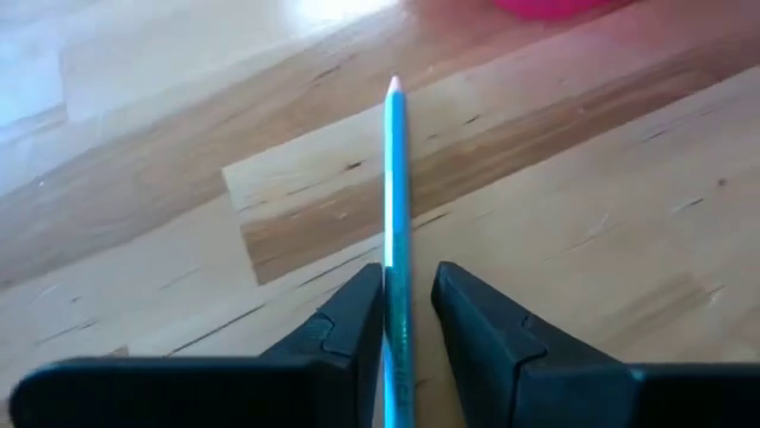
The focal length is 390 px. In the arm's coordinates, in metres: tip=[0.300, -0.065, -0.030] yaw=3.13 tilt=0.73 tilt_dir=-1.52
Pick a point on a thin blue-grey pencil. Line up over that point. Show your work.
Thin blue-grey pencil: at (394, 214)
Going straight down, the gripper lands at: (418, 284)
Error right in the image ≈ -0.006 m
Error up in the image ≈ 0.012 m
Image right, in the arm's axes = (cos(yaw), sin(yaw)) = (cos(3.13), sin(3.13)) = (-1.000, 0.012)
Image up, in the arm's axes = (-sin(yaw), cos(yaw)) = (-0.012, -1.000)
Move = error right × image right + error up × image up = -0.006 × (-1.000, 0.012) + 0.012 × (-0.012, -1.000) = (0.006, -0.012) m
Goal = tip + move = (0.300, -0.065) + (0.006, -0.012) = (0.306, -0.077) m
Length of the move = √(0.006² + (-0.012)²) = 0.013 m
Lined up before moving (within 0.02 m)? 0.013 < 0.02, so yes
